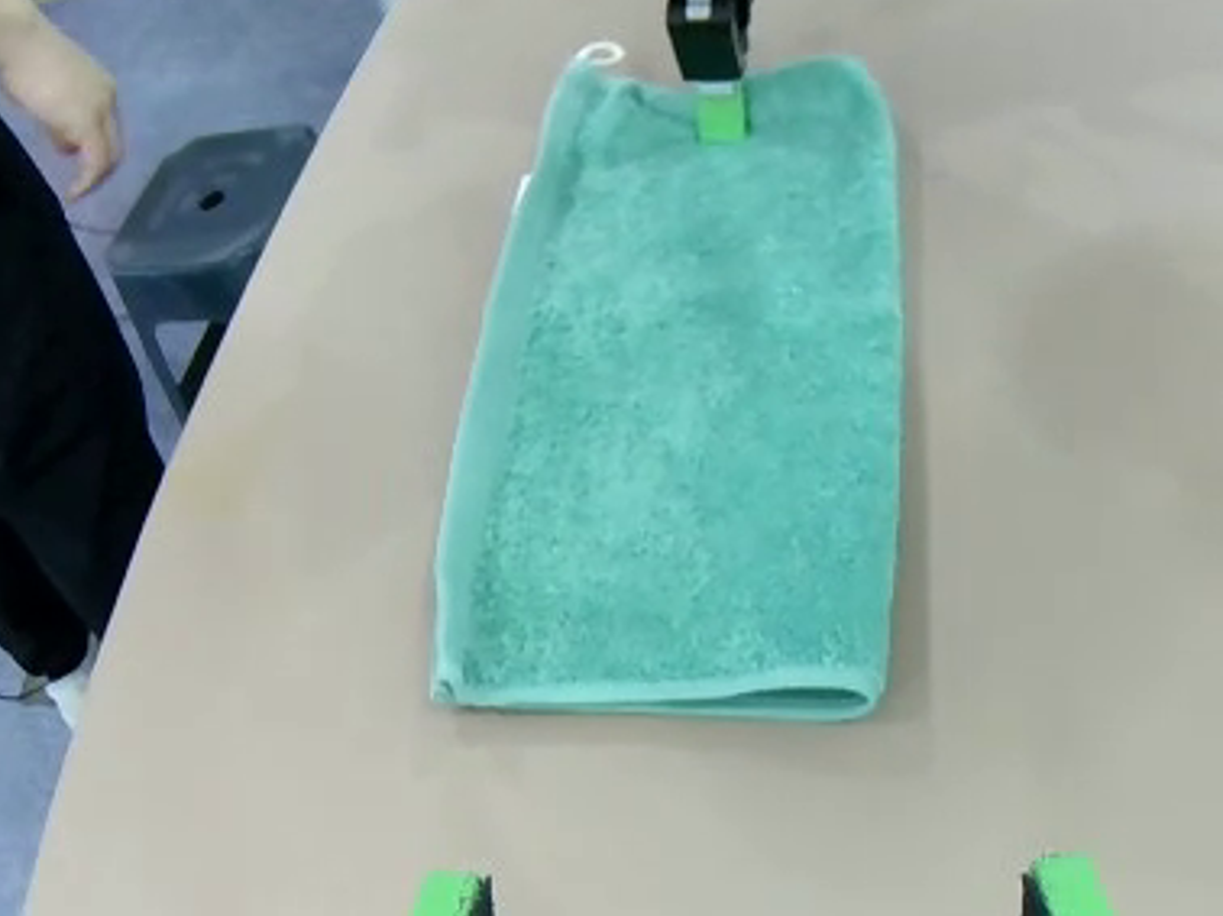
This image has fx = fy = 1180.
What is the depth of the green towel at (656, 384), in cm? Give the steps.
Real size ~ 17.2 cm
Edges: (473, 378), (900, 393)
Size in the image = sqrt((900 - 473)**2 + (393 - 378)**2) = 427 px
Distance from the camera = focal length * real size / size in the image = 1180 * 17.2 / 427 = 47.5 cm
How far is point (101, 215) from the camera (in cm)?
201.0
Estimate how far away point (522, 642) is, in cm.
41.1
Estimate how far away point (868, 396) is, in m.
0.447
